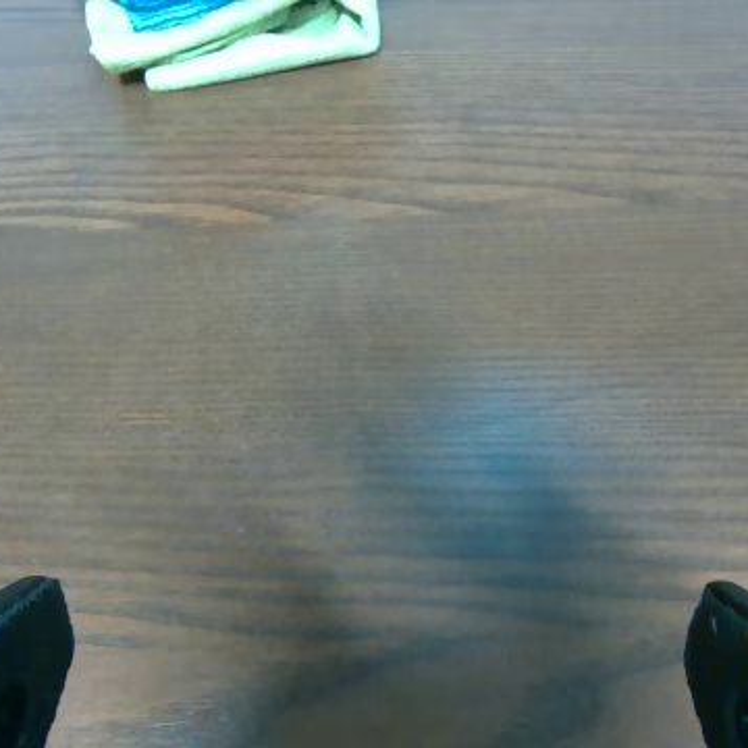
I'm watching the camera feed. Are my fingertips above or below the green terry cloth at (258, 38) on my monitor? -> below
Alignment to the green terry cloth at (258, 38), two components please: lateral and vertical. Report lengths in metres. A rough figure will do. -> 0.06 metres to the left, 0.08 metres up
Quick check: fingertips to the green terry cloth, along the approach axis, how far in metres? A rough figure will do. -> around 0.34 metres
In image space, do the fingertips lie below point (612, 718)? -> no
